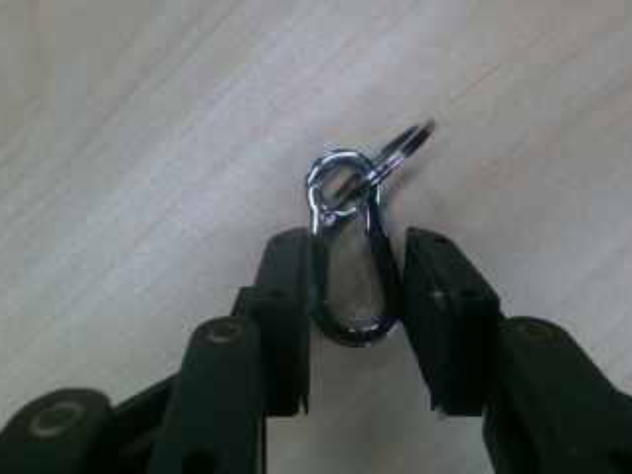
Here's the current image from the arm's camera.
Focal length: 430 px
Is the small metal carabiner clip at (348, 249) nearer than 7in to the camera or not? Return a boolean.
true
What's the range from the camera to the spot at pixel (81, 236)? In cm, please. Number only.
11.0
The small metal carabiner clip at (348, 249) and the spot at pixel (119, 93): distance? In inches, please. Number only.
2.7
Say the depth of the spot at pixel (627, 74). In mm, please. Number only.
110
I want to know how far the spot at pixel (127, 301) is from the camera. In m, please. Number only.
0.111
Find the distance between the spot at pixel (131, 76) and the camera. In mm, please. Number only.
107
